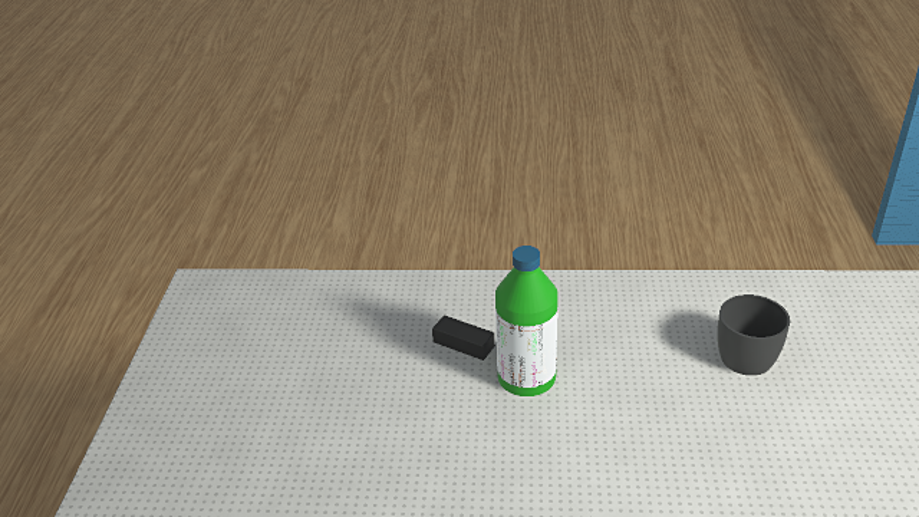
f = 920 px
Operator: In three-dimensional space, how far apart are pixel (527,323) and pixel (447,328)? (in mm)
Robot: 162
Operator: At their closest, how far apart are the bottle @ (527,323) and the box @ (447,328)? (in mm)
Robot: 23
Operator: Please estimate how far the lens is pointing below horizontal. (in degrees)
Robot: 37
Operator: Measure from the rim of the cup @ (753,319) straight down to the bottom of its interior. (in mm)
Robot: 61
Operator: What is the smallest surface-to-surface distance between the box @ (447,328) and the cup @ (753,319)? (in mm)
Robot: 266
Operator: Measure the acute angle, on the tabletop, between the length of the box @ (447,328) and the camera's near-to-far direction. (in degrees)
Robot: 58
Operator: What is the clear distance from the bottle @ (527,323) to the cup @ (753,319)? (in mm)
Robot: 192
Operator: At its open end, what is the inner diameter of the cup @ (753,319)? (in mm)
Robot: 73
